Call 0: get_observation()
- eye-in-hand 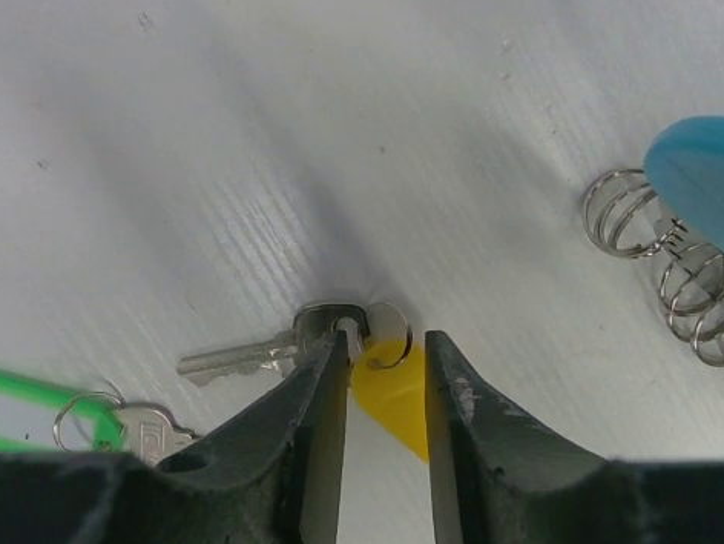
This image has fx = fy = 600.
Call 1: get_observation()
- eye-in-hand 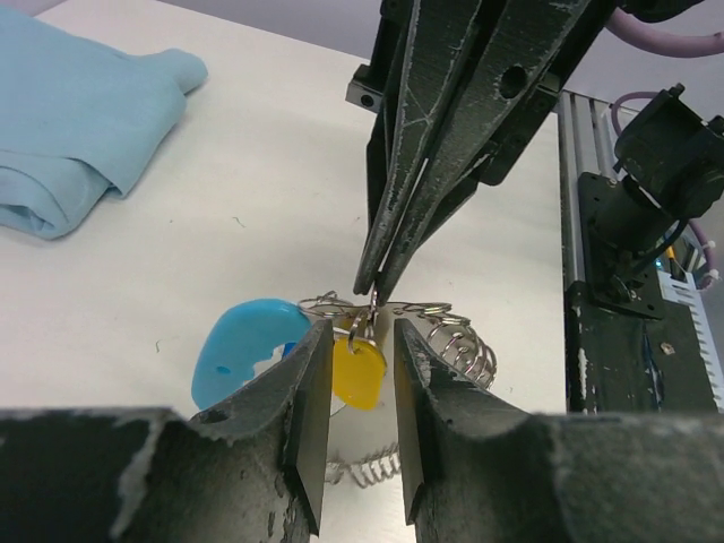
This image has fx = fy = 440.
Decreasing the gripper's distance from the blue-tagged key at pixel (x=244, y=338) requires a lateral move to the left.
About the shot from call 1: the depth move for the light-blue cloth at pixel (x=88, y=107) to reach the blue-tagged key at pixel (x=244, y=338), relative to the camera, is closer
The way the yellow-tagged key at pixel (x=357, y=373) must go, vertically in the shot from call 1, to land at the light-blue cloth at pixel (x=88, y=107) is up.
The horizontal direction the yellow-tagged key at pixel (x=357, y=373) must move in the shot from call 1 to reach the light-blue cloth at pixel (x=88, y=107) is left.
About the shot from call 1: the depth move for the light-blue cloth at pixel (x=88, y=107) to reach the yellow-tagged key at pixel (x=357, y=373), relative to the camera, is closer
